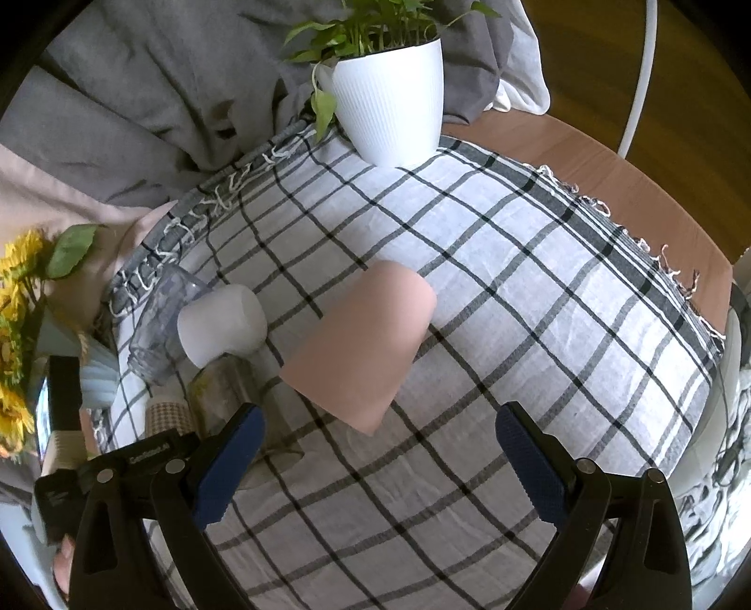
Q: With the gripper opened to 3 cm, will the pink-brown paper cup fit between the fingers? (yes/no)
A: no
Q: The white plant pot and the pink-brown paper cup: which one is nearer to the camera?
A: The closer one is the pink-brown paper cup.
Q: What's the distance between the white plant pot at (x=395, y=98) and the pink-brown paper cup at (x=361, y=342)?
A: Somewhere around 23.6 cm.
